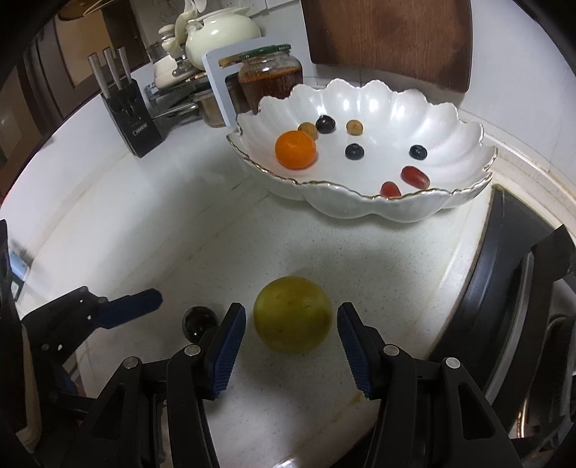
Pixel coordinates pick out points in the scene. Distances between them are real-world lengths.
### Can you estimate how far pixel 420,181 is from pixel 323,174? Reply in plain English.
Approximately 0.102 m.

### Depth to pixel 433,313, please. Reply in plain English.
Its depth is about 0.131 m.

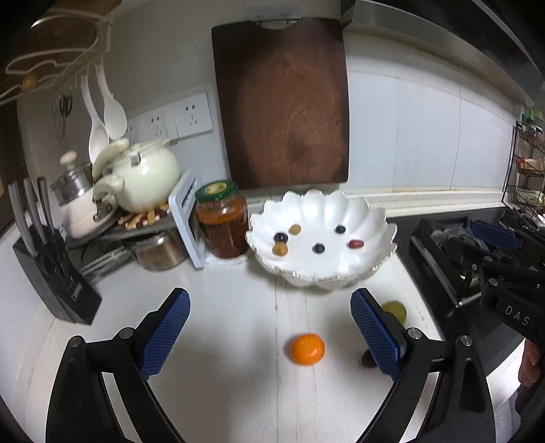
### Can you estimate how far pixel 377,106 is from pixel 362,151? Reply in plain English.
Approximately 0.120 m.

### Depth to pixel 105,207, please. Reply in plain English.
Its depth is about 0.351 m.

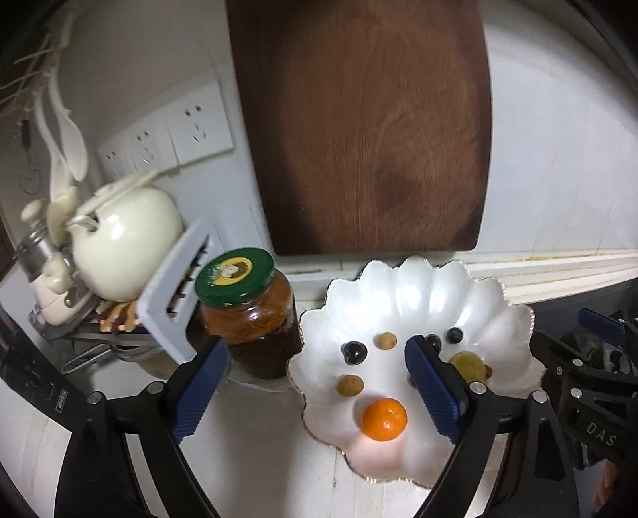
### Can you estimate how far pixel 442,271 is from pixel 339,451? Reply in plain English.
Approximately 0.258 m.

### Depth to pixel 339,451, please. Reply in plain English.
Its depth is about 0.157 m.

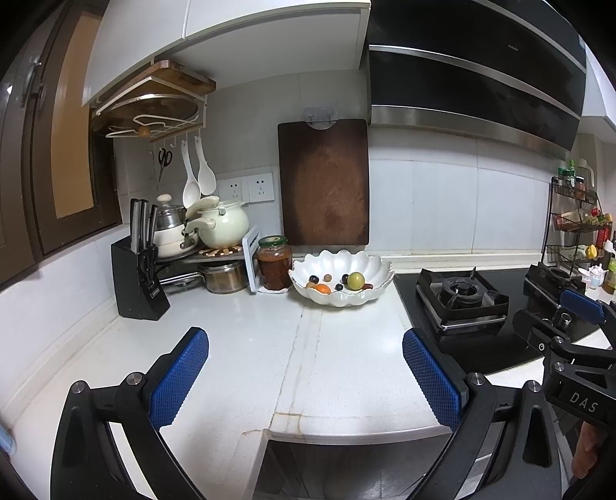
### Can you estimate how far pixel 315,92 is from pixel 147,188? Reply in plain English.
Approximately 0.643 m.

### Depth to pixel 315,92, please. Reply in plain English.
Its depth is about 0.590 m.

